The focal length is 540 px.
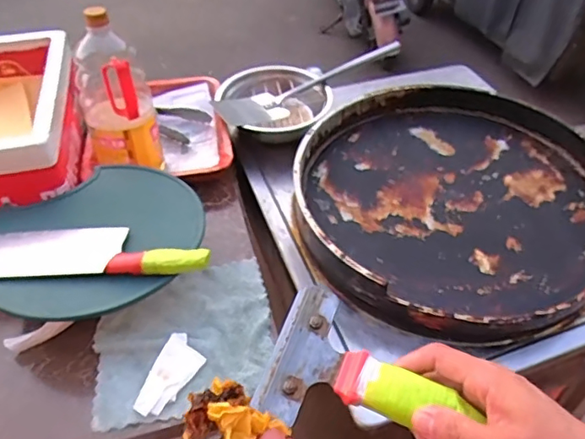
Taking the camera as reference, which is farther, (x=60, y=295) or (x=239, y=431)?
(x=60, y=295)

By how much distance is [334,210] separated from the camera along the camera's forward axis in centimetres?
91.2

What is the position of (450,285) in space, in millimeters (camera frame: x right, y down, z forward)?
(236, 99, 795)

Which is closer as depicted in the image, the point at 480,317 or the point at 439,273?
the point at 480,317

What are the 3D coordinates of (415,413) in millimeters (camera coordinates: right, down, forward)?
(77, 121, 334)

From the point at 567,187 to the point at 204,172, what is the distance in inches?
25.63

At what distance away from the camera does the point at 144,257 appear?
0.70 metres

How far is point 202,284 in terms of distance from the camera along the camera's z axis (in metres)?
0.81

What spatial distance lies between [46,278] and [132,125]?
0.31 m

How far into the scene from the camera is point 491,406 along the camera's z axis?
326 mm

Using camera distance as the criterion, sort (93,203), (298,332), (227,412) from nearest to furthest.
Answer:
(227,412), (298,332), (93,203)

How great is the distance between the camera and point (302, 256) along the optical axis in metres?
0.89

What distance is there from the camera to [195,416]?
328mm

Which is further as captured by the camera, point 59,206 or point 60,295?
point 59,206

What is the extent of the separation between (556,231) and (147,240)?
65.1cm

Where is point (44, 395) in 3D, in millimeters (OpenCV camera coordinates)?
(-307, 218, 691)

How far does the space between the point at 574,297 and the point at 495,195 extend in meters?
0.25

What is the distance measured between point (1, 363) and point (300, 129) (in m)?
0.63

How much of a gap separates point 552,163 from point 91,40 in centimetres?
82.7

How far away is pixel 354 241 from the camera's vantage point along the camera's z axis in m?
0.87

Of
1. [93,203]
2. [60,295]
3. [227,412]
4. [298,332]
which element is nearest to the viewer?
[227,412]

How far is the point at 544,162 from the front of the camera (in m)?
1.00

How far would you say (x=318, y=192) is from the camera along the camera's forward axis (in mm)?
946
